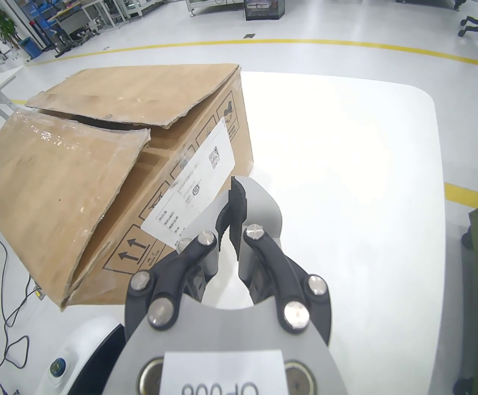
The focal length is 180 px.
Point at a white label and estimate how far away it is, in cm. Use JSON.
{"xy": [190, 186], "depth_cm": 16.5}
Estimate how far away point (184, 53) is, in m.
2.053
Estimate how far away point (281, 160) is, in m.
0.305
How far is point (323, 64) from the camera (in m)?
1.407
